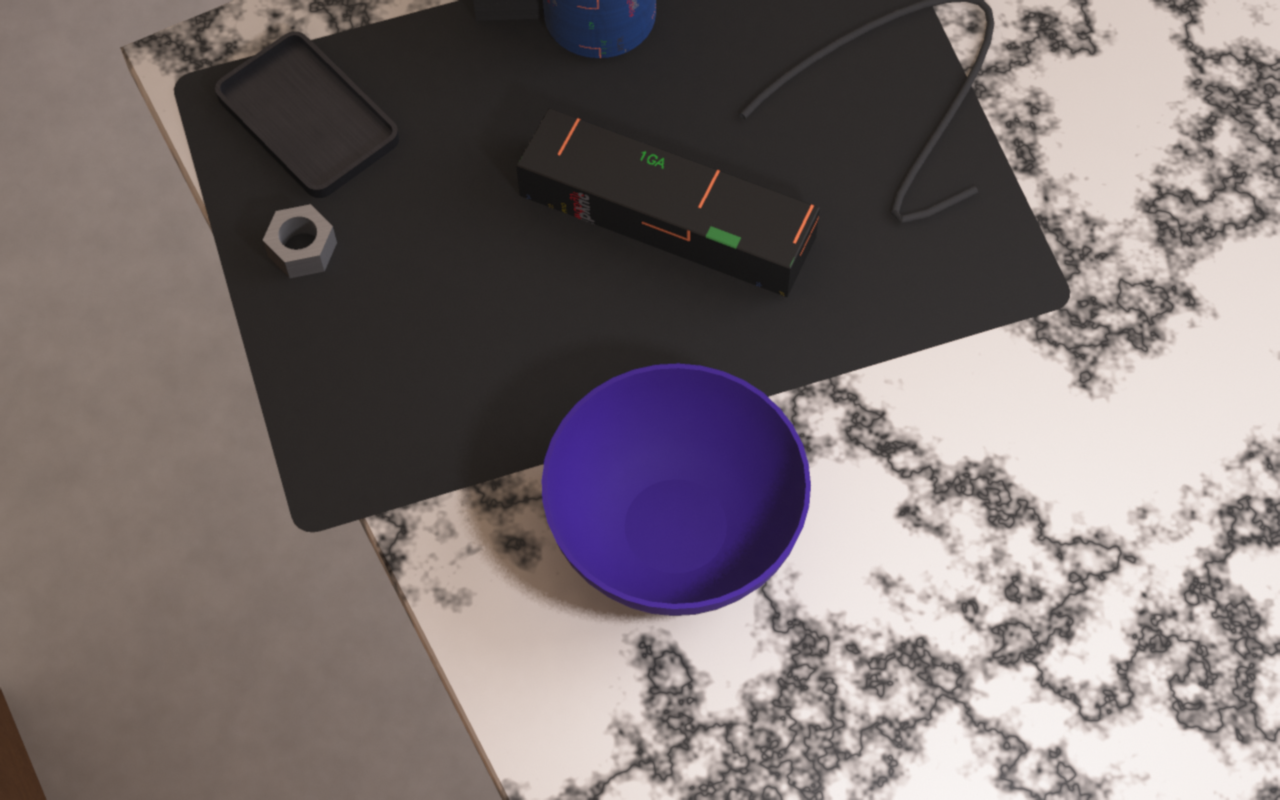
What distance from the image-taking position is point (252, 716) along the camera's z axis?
6.958ft

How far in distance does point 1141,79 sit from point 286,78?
56.9 cm

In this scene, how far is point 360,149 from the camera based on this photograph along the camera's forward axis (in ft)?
4.532

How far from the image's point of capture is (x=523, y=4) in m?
1.415

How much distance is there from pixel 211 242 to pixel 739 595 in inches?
52.97

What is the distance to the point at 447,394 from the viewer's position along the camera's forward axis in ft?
4.273

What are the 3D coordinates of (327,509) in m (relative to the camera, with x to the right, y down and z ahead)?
(-0.188, 0.066, 1.268)

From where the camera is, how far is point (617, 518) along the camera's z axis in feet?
4.128

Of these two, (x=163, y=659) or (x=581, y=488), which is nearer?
(x=581, y=488)

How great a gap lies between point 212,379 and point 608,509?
3.709 ft

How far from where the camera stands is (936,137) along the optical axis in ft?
4.522

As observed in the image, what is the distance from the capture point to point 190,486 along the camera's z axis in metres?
2.237

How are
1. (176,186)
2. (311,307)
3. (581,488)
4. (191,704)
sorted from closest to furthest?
(581,488) < (311,307) < (191,704) < (176,186)

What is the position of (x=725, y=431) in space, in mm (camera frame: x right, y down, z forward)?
(51, 19, 1261)

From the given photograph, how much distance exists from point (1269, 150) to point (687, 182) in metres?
0.385

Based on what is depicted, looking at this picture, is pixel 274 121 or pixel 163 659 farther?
pixel 163 659

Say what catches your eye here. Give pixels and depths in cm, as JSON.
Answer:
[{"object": "bowl", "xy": [676, 489], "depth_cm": 126.8}]

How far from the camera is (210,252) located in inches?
93.20
